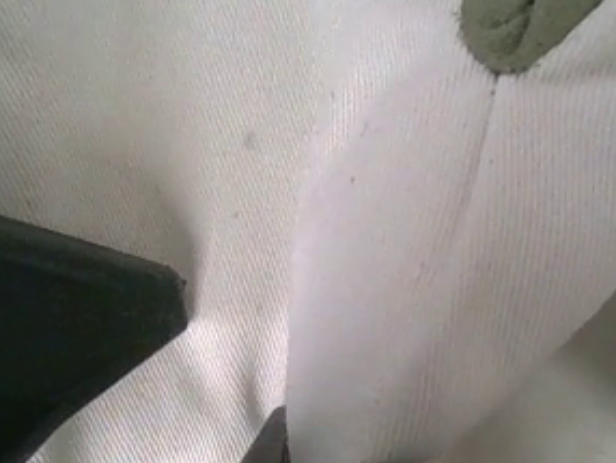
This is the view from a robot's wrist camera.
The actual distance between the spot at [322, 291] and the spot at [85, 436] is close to 6.8cm.
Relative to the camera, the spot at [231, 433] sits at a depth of 14.8cm.
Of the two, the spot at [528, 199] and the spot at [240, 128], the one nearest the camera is the spot at [528, 199].
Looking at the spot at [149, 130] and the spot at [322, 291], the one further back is the spot at [149, 130].
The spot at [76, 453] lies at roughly 15.5cm from the camera.
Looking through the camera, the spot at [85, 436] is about 15.5cm away.
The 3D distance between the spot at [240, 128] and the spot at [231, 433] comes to 5.4cm.
